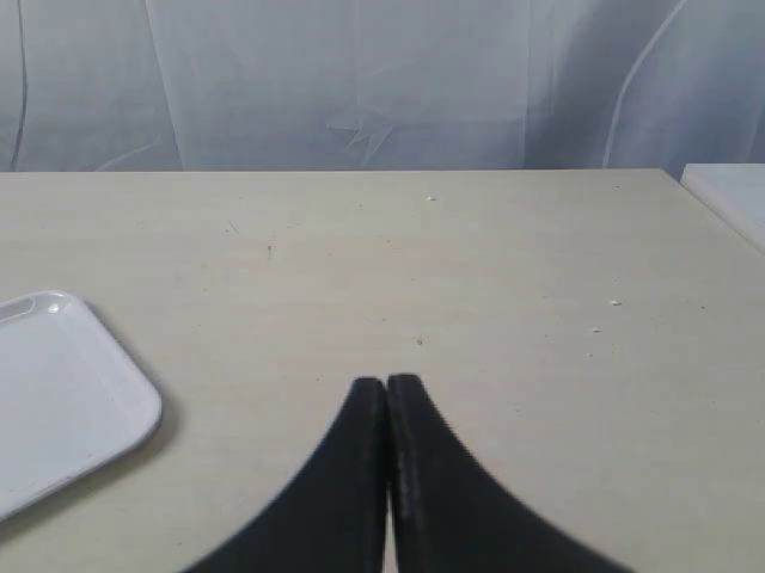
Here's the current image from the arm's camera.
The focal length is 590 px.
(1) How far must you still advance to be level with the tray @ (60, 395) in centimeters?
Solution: 22.1 cm
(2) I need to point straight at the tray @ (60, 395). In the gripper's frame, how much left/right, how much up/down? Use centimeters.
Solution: 19.9 cm left, 13.4 cm down
